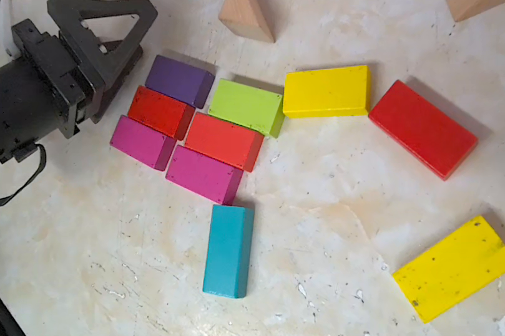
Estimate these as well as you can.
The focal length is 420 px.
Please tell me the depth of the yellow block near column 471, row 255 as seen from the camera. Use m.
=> Depth: 0.238 meters.
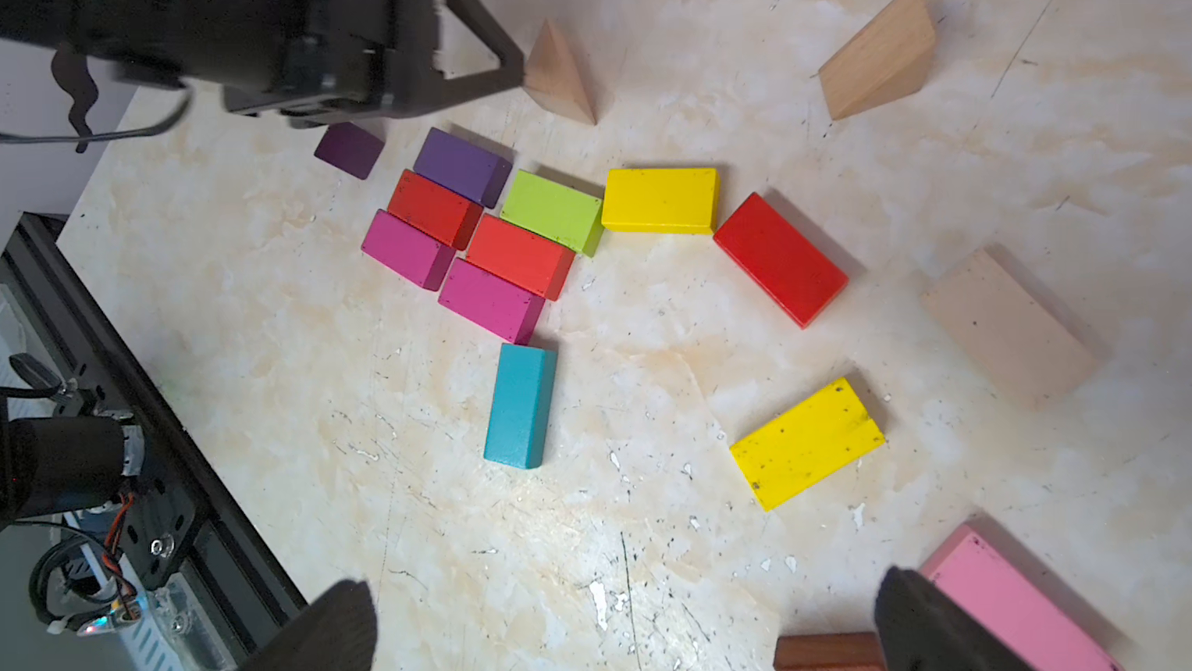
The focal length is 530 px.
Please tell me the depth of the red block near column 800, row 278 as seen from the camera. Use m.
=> Depth: 0.248 meters.
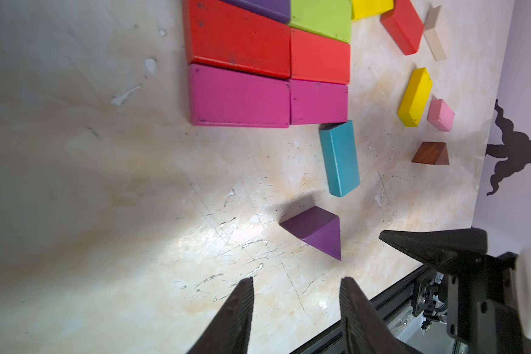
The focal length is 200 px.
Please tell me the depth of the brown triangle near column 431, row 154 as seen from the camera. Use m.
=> Depth: 0.286 meters.
